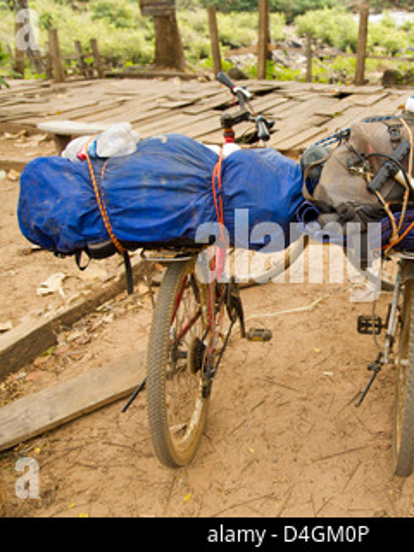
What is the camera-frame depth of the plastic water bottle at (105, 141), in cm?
233.0
